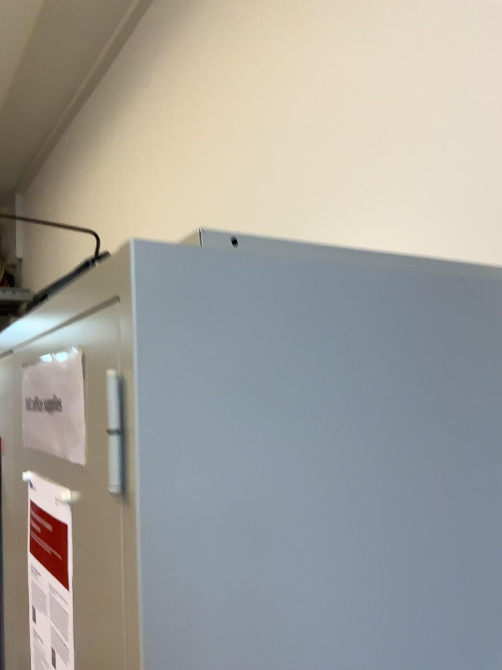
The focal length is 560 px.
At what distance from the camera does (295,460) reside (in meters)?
0.47

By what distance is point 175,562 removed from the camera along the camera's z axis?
410 mm

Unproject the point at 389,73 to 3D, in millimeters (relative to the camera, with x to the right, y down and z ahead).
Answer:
(227, -412, 911)

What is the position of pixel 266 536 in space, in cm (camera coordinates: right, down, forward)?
(1, 17, 45)

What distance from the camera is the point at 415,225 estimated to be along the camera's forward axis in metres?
0.86

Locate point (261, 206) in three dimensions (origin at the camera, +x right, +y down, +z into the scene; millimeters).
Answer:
(25, -264, 1229)

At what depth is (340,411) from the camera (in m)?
0.50

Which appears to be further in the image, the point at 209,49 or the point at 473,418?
the point at 209,49

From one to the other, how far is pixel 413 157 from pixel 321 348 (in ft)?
1.62

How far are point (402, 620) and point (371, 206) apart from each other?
2.09 ft

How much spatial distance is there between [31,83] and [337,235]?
6.16 feet

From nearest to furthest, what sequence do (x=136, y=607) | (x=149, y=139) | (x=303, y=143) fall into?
(x=136, y=607), (x=303, y=143), (x=149, y=139)

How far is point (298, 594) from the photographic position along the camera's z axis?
0.46 metres

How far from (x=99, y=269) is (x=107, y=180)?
1747 millimetres

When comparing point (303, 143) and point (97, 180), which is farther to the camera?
point (97, 180)

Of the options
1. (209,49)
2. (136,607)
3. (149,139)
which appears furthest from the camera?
(149,139)

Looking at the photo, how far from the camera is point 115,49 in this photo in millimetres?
2045

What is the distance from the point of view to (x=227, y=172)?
1352 millimetres

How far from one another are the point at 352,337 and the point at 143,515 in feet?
0.80

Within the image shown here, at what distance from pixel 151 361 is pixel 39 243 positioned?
282 centimetres

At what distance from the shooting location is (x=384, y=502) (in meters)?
0.52

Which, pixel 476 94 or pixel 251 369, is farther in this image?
pixel 476 94

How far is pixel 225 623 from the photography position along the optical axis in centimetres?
42
